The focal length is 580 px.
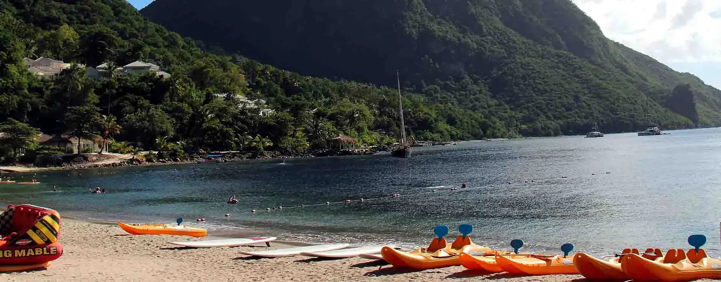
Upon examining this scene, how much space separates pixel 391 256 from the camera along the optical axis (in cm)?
1703

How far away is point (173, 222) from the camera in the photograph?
103ft

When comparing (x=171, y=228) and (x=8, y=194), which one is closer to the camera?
(x=171, y=228)

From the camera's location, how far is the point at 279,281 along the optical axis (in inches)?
619

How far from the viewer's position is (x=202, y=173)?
67.2 meters

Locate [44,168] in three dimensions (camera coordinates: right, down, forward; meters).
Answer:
(-40.61, 3.54, 75.00)

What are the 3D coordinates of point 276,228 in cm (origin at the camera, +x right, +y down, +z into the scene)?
(-418, 437, 2911)

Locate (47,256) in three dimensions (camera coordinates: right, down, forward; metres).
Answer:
(-8.54, 3.14, 15.95)

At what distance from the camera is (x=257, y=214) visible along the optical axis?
34.8m

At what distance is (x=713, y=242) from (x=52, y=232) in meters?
24.2

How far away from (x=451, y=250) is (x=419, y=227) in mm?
11134

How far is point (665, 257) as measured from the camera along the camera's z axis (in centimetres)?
1541

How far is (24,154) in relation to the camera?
77.1 metres

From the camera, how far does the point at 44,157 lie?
254 ft

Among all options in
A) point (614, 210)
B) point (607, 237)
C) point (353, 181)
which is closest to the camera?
point (607, 237)

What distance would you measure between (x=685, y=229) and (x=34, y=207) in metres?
26.6

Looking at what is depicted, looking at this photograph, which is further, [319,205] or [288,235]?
[319,205]

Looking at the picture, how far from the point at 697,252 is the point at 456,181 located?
131 feet

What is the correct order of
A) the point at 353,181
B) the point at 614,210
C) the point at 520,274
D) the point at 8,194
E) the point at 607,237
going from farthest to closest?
the point at 353,181
the point at 8,194
the point at 614,210
the point at 607,237
the point at 520,274

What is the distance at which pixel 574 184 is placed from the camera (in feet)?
167

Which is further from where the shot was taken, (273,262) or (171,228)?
(171,228)

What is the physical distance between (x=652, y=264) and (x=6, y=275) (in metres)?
16.3

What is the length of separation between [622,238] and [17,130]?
75.6 metres
